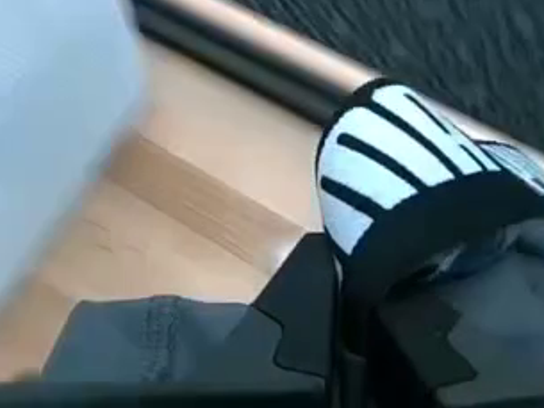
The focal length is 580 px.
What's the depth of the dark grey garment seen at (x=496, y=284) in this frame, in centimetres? 9.3 centimetres
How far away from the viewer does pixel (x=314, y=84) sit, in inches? 12.3 inches
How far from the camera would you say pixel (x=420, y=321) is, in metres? 0.073 metres
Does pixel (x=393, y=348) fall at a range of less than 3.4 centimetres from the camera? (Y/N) N
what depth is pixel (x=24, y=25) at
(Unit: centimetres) 19.9 centimetres
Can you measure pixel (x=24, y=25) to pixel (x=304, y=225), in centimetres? 16.0 centimetres
